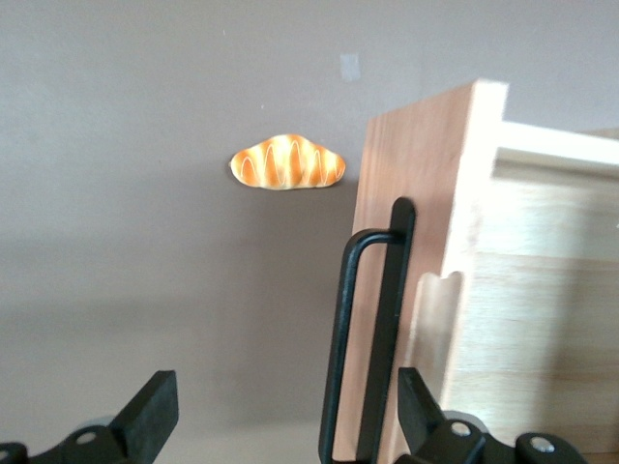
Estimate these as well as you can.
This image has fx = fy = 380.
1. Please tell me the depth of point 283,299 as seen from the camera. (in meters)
About 0.486 meters
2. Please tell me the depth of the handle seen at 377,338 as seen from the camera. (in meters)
About 0.230 meters
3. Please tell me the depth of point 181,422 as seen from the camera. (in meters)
About 0.489 meters
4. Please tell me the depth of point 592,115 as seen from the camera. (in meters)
About 0.532 meters
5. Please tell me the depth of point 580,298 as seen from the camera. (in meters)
About 0.322 meters
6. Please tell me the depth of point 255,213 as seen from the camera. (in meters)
About 0.460 meters
